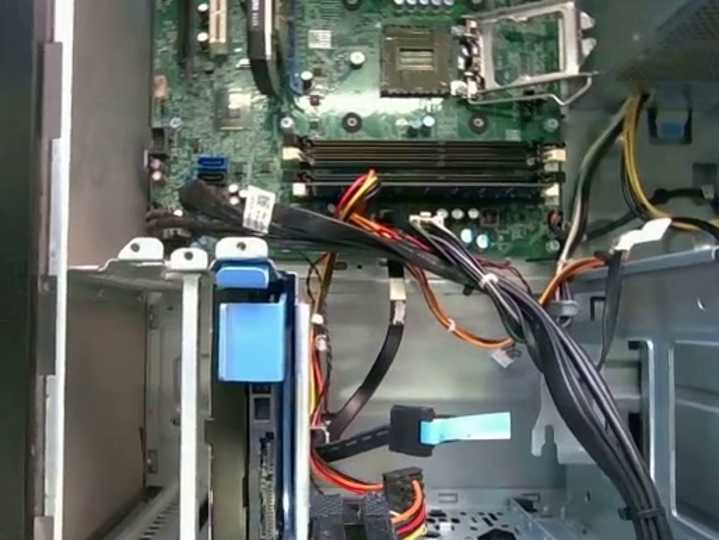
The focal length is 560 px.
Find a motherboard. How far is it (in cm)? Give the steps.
Location: (305, 76)
Endpoints: (153, 91), (563, 111)
Span in pixels = √((563 - 153)² + (111 - 91)²) = 410 px
Physical span ≈ 24.2 cm
Depth = focal length × physical span / span in pixels = 560 × 24.2 / 410 = 33.1 cm
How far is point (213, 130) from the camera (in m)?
0.330
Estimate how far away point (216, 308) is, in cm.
18.9
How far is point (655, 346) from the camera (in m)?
0.234
